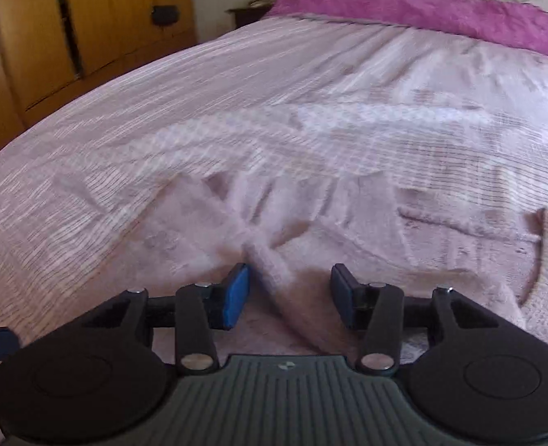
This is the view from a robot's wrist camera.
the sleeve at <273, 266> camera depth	157 mm.
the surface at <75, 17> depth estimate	1237 mm.
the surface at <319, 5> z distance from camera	1080 mm.
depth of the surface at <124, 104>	482 mm.
